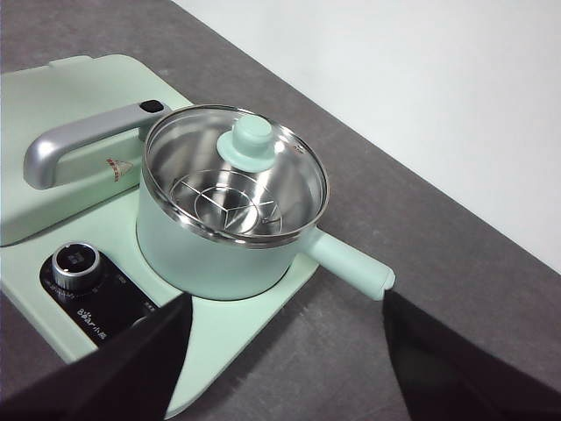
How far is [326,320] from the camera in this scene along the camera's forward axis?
427mm

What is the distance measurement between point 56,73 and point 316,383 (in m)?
0.412

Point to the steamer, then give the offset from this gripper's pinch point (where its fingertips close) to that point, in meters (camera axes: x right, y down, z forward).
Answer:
(202, 258), offset (-0.064, 0.007, 0.172)

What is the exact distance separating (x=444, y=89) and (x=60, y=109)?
0.516 meters

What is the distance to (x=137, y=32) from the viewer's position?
2.264ft

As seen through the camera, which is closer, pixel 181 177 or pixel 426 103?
pixel 181 177

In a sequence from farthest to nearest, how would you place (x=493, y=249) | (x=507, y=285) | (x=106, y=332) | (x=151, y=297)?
(x=493, y=249)
(x=507, y=285)
(x=151, y=297)
(x=106, y=332)

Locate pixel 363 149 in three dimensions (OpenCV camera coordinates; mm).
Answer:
(130, -102, 679)

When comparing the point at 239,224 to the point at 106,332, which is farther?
the point at 239,224

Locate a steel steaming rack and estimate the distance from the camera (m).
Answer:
(230, 206), 0.381 m

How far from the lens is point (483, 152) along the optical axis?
2.012 ft

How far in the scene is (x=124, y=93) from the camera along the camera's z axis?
1.403ft

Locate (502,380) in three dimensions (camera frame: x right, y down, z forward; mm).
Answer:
(40, 32, 74)

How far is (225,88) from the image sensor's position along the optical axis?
0.667 metres

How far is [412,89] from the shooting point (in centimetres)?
63.1

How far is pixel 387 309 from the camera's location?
4.58 inches

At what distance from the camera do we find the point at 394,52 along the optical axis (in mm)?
621

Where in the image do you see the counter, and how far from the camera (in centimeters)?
(368,352), 41.9 centimeters

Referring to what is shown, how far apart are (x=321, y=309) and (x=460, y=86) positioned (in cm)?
39.8

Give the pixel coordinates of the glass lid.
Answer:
(237, 175)

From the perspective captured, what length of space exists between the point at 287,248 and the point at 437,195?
43.5 cm
